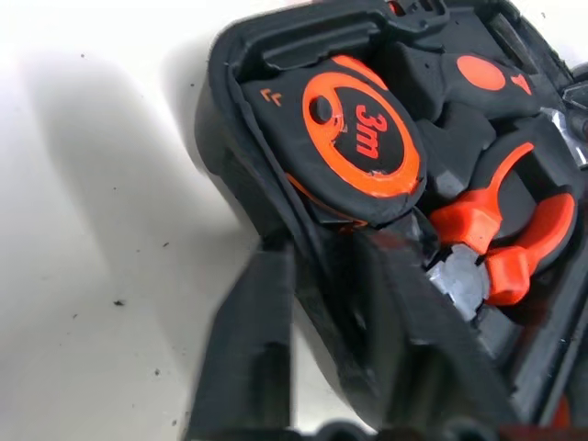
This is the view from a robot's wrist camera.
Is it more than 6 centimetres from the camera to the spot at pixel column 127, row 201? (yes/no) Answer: Yes.
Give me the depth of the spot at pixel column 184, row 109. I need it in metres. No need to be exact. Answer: Estimated at 0.12 metres.
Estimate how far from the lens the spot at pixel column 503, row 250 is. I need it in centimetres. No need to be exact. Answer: Roughly 13 centimetres.
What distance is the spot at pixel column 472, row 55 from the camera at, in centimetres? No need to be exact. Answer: That's 16 centimetres.
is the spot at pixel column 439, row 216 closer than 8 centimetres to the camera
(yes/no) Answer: No.
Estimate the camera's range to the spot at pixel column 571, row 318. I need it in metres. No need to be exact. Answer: That's 0.13 metres.
